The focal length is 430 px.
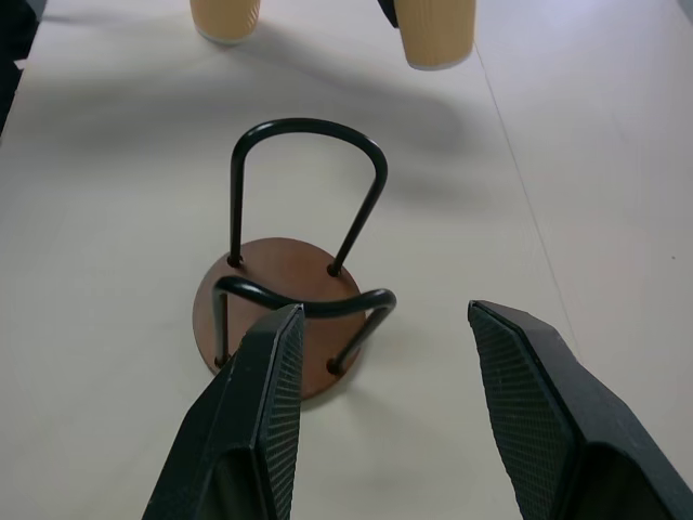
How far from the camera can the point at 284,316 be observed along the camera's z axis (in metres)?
0.090

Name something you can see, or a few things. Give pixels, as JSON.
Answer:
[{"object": "holder", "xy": [251, 289]}]

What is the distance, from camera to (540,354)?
0.235 ft

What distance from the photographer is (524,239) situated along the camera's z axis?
348 millimetres

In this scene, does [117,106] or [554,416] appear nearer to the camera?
[554,416]

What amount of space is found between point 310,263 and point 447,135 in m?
0.195

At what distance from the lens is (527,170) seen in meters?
0.388

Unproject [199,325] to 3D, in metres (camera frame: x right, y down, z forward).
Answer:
(-0.077, 0.036, 0.234)

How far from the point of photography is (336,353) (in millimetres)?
244

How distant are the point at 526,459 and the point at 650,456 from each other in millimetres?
19

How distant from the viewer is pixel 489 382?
3.57 inches

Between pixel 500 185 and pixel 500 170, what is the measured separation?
0.059ft

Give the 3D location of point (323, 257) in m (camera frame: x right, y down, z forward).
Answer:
(-0.011, -0.002, 0.273)

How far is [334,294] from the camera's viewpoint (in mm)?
262

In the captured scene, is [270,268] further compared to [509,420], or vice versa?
[270,268]

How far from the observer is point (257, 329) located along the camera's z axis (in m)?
0.083

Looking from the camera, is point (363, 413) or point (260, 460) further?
point (363, 413)

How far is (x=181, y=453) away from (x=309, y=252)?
21.4 centimetres
